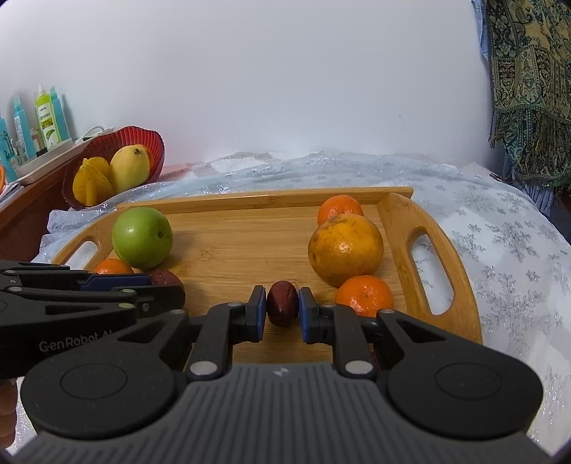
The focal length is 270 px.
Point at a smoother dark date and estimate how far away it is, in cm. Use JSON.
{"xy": [283, 308], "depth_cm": 13.7}
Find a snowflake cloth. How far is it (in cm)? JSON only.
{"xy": [500, 250], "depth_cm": 20.4}
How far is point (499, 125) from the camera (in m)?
0.37
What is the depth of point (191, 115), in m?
0.55
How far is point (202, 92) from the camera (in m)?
0.52
